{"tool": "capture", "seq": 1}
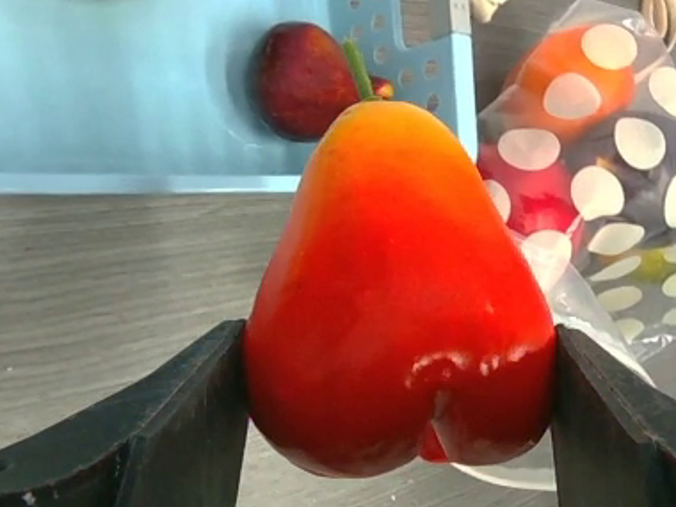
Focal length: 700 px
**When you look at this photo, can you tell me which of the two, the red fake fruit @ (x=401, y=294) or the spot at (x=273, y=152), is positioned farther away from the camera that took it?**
spot at (x=273, y=152)

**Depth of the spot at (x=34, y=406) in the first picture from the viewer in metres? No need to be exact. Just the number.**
0.27

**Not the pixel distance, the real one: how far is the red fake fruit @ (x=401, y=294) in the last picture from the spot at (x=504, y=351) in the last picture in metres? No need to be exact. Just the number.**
0.02

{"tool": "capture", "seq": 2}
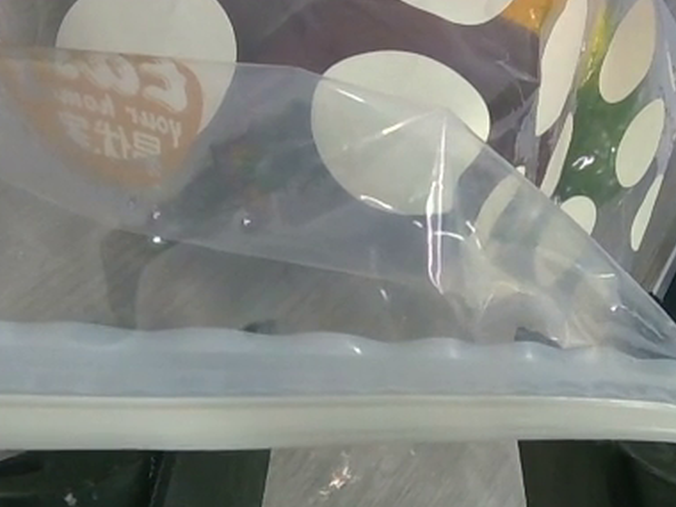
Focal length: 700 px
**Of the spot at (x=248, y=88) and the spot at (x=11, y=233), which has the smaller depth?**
spot at (x=248, y=88)

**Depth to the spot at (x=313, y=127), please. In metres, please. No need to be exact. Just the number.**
0.11

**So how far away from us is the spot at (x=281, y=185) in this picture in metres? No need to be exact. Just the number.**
0.11

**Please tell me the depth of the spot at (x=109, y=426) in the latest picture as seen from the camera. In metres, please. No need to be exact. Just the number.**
0.08

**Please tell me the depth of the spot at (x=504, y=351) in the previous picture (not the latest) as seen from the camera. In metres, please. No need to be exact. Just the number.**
0.12

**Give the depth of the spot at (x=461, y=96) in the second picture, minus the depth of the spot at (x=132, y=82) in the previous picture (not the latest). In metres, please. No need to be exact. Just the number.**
-0.17

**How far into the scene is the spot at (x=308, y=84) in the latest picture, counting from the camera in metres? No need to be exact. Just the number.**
0.11

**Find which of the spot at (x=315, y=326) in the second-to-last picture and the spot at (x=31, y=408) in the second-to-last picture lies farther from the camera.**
spot at (x=31, y=408) in the second-to-last picture

